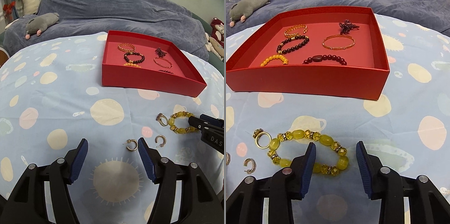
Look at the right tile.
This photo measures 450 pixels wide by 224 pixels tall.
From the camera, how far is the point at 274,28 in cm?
25.3

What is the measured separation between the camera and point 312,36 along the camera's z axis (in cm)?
24.2

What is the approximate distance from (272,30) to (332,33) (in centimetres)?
15.4

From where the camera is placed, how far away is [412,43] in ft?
0.752

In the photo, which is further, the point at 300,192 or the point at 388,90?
the point at 388,90

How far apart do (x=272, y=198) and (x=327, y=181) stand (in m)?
0.070

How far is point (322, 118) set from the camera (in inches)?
5.74

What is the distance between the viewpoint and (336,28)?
255mm

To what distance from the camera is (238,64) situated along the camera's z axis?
0.573 feet

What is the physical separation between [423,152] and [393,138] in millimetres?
41

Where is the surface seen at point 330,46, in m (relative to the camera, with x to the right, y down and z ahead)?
(-0.014, -0.119, 0.216)

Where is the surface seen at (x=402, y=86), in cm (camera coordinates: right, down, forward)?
(9.1, -3.7, 16.7)

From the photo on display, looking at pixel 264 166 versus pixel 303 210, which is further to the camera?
pixel 264 166

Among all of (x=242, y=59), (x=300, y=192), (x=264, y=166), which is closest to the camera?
(x=300, y=192)

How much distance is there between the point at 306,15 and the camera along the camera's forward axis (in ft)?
0.851

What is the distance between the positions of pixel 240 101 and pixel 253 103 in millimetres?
33

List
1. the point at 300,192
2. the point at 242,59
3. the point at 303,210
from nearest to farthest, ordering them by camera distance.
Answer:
the point at 300,192 < the point at 303,210 < the point at 242,59

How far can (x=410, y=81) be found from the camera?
0.558ft

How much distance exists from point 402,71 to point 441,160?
141 millimetres

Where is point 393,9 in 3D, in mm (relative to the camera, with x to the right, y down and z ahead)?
(343, -630, 563)

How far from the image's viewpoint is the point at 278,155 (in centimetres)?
12.6

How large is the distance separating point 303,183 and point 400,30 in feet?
1.227

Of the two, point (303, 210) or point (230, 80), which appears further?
point (230, 80)
